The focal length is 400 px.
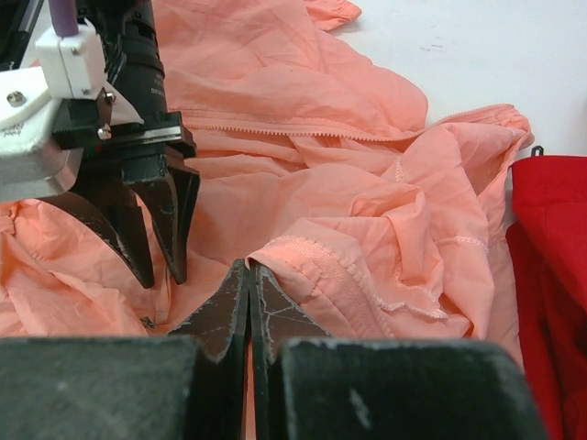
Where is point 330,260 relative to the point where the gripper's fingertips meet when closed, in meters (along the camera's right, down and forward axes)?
(0.029, -0.003, -0.007)

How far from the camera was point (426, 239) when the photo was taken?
0.844 ft

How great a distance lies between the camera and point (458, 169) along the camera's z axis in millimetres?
287

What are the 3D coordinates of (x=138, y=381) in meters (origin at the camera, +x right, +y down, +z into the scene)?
(-0.012, 0.013, 0.031)

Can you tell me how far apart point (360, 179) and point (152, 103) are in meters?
0.152

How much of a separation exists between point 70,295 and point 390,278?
0.199 metres

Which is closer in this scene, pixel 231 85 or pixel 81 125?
pixel 81 125

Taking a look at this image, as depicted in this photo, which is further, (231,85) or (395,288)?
(231,85)

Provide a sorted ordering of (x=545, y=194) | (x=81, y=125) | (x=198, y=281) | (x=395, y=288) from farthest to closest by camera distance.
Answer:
1. (x=545, y=194)
2. (x=198, y=281)
3. (x=395, y=288)
4. (x=81, y=125)

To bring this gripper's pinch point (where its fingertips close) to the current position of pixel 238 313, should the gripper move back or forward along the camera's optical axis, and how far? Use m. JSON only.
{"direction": "back", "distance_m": 0.058}

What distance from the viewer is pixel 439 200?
0.283 metres

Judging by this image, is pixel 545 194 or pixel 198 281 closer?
pixel 198 281

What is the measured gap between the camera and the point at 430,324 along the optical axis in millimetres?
239

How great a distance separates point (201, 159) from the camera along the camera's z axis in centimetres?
33.1

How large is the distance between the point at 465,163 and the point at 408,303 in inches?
5.65

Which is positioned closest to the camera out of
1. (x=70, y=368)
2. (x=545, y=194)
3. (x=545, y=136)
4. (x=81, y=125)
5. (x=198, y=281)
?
(x=70, y=368)

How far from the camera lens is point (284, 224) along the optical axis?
0.928 feet

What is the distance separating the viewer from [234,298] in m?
0.101

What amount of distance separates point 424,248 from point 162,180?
0.532 ft

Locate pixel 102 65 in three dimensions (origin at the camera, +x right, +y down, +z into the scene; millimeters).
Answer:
(-71, -58, 141)

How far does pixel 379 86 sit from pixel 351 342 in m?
0.375

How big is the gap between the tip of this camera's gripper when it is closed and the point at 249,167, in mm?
192

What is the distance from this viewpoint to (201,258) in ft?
0.964

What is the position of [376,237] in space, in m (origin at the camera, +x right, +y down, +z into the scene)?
(0.048, 0.011, 0.241)

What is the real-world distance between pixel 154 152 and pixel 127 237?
0.078 meters

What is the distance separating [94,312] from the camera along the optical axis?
23.2 centimetres

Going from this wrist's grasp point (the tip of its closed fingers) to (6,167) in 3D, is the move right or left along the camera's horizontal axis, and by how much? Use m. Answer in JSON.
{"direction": "left", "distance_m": 0.081}
